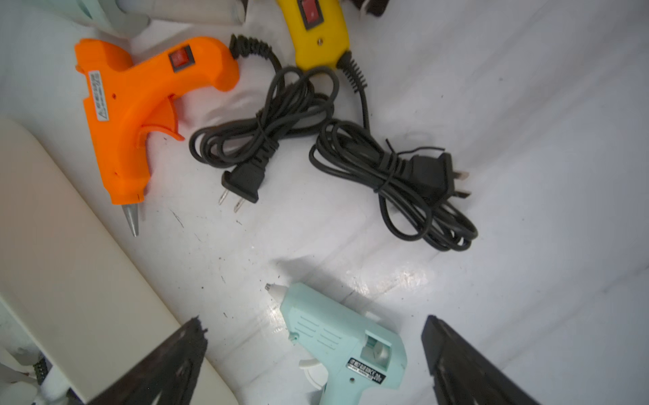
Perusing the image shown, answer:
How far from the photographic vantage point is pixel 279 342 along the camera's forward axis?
19.2 centimetres

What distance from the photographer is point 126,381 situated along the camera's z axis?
6.3cm

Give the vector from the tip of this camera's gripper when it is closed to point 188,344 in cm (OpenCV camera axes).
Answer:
(-4.8, -0.2, -1.1)

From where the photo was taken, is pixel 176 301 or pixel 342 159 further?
pixel 176 301

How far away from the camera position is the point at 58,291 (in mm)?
141

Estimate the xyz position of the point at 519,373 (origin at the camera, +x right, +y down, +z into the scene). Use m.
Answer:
(0.151, 0.119, 0.168)

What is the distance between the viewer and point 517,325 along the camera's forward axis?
0.16 meters

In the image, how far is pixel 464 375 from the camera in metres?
0.07

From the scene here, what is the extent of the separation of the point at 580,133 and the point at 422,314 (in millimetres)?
144

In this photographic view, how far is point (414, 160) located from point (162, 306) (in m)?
0.23

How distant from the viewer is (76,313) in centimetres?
14.2

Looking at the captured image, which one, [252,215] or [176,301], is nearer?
[252,215]

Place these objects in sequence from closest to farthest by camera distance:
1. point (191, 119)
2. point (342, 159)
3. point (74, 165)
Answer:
1. point (342, 159)
2. point (191, 119)
3. point (74, 165)

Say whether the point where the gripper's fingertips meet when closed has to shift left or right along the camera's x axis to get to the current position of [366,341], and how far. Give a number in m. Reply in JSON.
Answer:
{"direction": "right", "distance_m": 0.034}

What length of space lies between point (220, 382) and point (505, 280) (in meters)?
0.24

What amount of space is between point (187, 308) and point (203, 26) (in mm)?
205

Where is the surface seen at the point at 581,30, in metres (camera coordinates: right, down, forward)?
(0.147, -0.089, 0.126)

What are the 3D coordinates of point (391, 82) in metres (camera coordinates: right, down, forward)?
(0.046, -0.070, 0.142)

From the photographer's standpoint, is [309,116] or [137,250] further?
[137,250]

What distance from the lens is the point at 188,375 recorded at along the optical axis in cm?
8.5

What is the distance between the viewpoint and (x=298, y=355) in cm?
19.2

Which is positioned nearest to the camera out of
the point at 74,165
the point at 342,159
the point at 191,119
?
the point at 342,159

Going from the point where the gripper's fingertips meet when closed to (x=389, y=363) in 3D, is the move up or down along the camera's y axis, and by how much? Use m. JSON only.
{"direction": "down", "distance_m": 0.052}

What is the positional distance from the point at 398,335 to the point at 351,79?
6.75 inches

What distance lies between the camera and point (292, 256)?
0.17 meters

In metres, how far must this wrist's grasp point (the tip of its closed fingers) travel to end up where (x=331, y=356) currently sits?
0.08

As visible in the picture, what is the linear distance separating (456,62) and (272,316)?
0.21m
